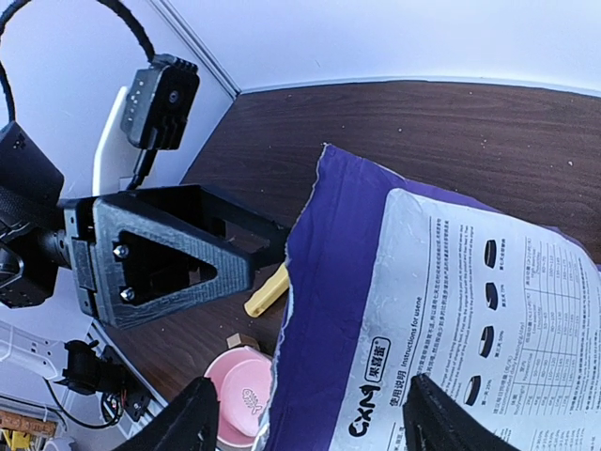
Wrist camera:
the spot at column 504, row 184 z-depth: 0.373 metres.
distance the spot at column 259, row 92 to the spot at column 282, row 162: 0.298 metres.
shallower of the spot at column 388, row 426 and the spot at column 259, row 92: The spot at column 388, row 426.
camera proximity the spot at column 282, row 162 vs the spot at column 452, row 347: The spot at column 452, row 347.
less depth (the spot at column 562, row 120 vs the spot at column 86, row 156): The spot at column 562, row 120.
